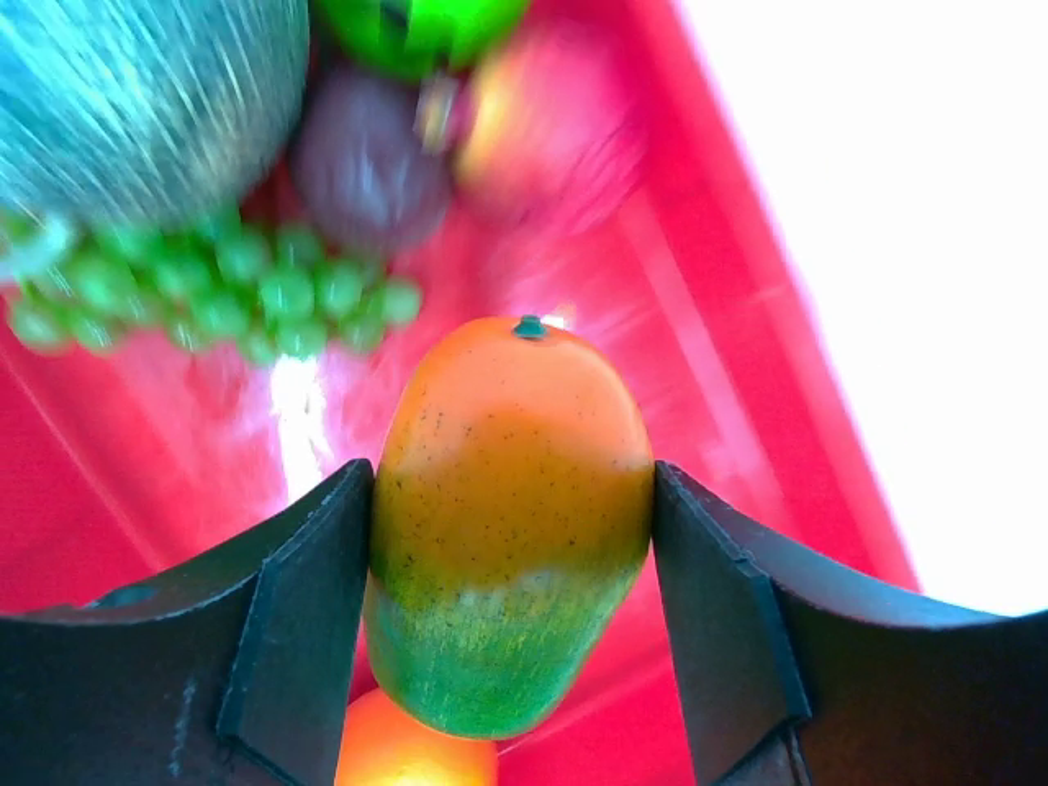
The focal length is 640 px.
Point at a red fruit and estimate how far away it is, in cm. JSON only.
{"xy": [542, 140], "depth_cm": 19.6}
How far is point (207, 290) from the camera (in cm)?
21.9
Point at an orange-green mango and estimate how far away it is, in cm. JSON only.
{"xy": [508, 492], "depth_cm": 11.9}
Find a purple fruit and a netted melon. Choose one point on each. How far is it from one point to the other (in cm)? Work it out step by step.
Purple fruit: pixel (369, 166), depth ≈ 20.3 cm
Netted melon: pixel (131, 82), depth ≈ 13.7 cm
Difference across the image ≈ 3.6 cm
Depth difference = 20.3 - 13.7 = 6.6 cm
Straight-line distance = √(difference across the image² + depth difference²) = √(3.6² + 6.6²) = 7.5 cm
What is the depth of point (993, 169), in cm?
28.5
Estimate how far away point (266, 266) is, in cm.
22.0
